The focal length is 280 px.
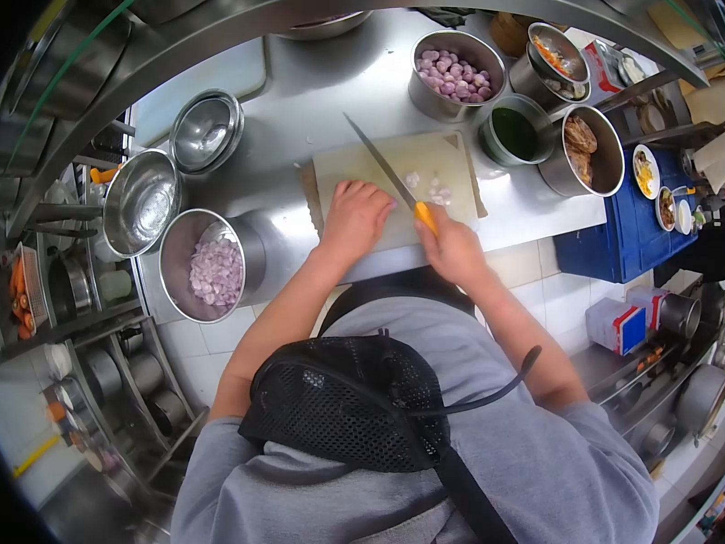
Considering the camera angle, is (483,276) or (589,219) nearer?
(483,276)

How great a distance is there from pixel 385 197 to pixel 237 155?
0.340 metres

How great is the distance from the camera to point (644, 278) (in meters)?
1.307

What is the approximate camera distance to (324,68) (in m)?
0.487

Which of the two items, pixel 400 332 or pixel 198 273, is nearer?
pixel 400 332

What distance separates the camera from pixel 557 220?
0.517 meters

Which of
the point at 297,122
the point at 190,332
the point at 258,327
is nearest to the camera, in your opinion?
the point at 258,327

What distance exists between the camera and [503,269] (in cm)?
146.9

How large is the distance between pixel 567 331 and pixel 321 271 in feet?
5.923

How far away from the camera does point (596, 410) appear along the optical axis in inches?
9.14

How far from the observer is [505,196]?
20.36 inches

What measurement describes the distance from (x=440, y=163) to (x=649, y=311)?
6.478ft

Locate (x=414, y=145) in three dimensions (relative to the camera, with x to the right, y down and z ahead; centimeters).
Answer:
(9.6, -24.1, 48.8)

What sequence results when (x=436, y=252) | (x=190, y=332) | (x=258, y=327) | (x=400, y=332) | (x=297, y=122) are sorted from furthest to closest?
1. (x=190, y=332)
2. (x=297, y=122)
3. (x=436, y=252)
4. (x=258, y=327)
5. (x=400, y=332)

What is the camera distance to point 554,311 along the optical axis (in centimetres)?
139.5

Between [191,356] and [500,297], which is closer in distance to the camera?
[500,297]

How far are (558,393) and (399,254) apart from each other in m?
0.375

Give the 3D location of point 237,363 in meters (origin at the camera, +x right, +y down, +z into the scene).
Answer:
(-0.169, 0.122, 0.335)

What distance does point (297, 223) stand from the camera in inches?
20.93

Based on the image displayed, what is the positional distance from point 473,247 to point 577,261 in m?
1.158

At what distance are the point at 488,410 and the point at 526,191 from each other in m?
0.477

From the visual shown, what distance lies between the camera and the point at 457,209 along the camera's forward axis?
506mm

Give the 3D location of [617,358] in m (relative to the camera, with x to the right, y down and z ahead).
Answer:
(1.745, 0.630, 1.270)
